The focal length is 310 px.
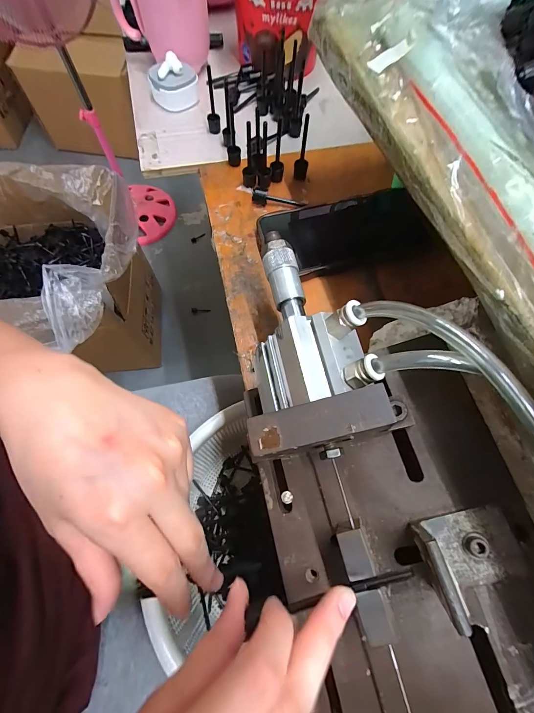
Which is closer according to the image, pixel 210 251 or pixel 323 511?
pixel 323 511

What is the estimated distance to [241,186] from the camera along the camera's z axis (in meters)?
0.342

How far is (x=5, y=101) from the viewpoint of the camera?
1242 mm

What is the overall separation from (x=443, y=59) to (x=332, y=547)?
29.7cm

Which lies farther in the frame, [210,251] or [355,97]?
[210,251]

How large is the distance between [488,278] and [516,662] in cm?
19.2

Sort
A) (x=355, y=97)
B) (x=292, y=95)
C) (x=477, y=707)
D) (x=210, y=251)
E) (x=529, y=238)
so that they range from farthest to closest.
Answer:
(x=210, y=251), (x=292, y=95), (x=355, y=97), (x=477, y=707), (x=529, y=238)

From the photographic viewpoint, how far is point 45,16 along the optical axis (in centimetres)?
65.1

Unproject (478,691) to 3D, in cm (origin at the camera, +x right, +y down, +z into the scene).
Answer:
(10.7, 17.0, 15.9)

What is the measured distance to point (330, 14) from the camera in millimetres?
231

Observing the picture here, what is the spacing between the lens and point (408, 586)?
0.178 metres

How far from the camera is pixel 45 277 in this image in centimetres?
53.6

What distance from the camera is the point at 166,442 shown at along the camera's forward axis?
0.160 meters

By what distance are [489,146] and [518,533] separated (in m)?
0.203

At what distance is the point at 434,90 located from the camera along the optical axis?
0.178 metres

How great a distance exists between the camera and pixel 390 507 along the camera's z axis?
193mm

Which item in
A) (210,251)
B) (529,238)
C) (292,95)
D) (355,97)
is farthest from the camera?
(210,251)

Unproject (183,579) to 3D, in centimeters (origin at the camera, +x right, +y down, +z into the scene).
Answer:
(-4.2, 11.2, 15.8)

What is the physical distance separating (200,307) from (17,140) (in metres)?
1.239

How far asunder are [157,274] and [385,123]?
3.552 feet

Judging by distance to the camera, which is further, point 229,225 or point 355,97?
point 229,225

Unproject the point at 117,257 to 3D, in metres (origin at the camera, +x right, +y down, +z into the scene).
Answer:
(-0.300, -0.198, 0.629)

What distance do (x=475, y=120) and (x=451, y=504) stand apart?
21.0cm
